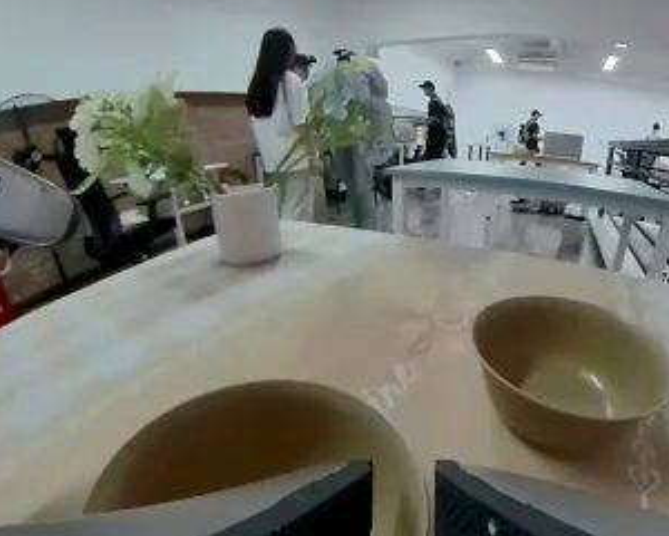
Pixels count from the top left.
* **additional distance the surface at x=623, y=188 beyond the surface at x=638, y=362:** 84cm
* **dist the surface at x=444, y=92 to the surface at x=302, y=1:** 245cm
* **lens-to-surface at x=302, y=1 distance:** 344cm
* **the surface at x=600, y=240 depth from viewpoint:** 228cm
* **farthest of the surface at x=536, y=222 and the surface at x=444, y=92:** the surface at x=444, y=92
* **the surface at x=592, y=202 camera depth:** 96cm
